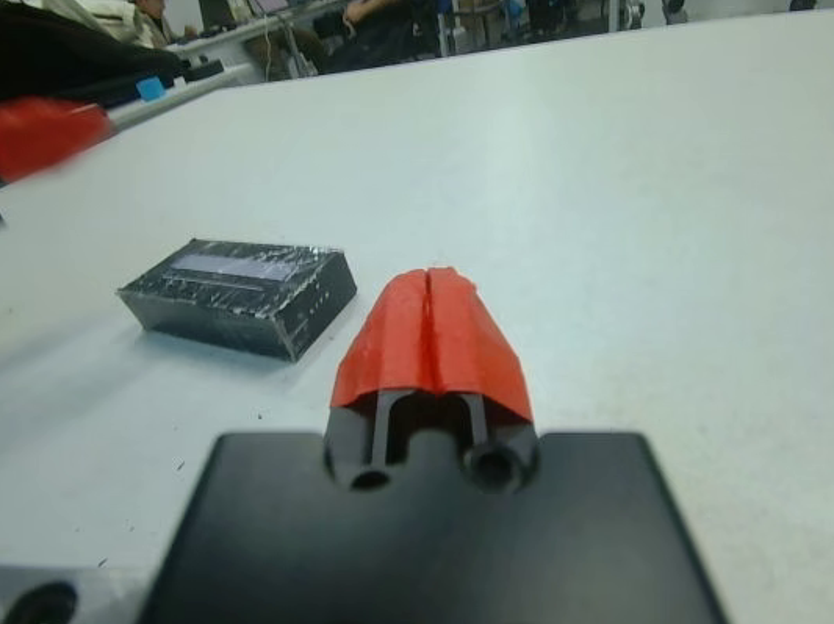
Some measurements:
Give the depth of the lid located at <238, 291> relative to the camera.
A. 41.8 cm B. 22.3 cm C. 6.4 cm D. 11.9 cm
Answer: B. 22.3 cm
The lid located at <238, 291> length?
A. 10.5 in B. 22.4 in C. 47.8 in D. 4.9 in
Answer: D. 4.9 in
